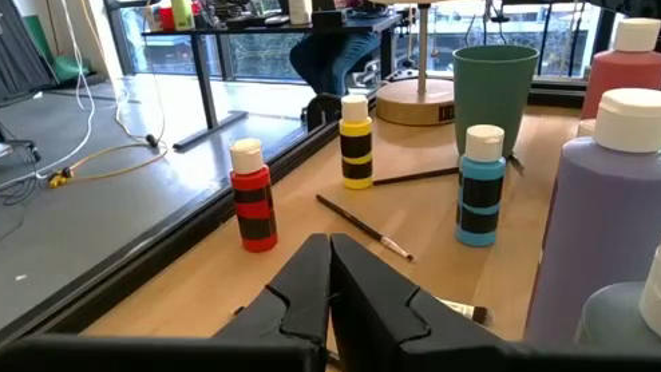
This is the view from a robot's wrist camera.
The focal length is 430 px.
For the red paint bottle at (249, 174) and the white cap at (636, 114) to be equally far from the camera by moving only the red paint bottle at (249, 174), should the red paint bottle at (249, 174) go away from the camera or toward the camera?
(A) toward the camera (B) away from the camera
A
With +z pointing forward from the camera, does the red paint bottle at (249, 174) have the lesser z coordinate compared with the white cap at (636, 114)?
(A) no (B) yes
A
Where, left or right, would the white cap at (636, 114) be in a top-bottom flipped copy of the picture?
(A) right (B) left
A
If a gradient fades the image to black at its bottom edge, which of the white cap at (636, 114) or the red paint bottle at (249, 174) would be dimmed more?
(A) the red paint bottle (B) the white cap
A
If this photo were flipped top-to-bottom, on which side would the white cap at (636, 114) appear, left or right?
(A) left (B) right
B
